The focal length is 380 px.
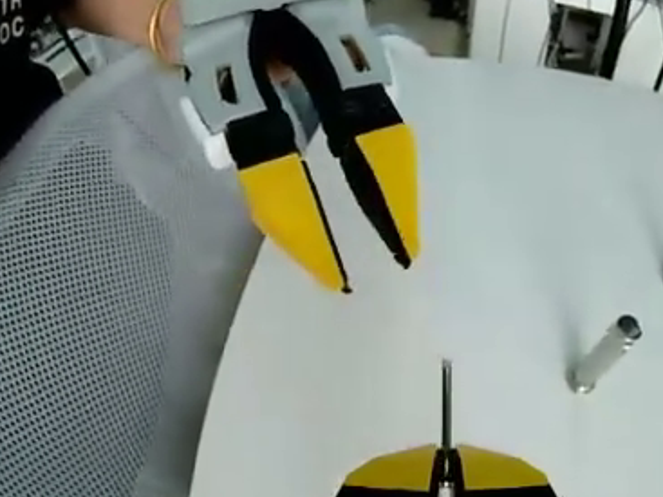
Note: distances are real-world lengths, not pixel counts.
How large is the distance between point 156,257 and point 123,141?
0.092m

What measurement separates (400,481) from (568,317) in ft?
0.574

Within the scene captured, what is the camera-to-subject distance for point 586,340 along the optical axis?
184mm

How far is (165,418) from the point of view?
0.252m

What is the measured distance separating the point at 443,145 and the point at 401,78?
0.536 feet

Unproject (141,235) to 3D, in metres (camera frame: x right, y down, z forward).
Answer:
(-0.149, -0.012, 0.271)

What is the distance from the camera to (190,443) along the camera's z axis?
263 mm

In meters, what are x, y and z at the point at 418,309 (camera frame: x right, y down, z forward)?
(0.051, 0.037, 0.222)

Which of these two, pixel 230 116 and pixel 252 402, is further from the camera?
pixel 252 402

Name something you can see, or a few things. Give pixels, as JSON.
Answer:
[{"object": "thin metal cotter pin", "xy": [445, 403]}]

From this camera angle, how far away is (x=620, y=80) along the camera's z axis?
57.21 inches

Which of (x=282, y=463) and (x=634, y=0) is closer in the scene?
(x=282, y=463)

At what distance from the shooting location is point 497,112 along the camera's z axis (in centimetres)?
36.2

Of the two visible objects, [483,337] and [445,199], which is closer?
[483,337]

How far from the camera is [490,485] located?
7.0 centimetres

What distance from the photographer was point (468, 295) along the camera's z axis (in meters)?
0.222

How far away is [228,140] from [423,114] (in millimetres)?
295

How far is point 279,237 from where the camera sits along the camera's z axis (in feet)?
0.381
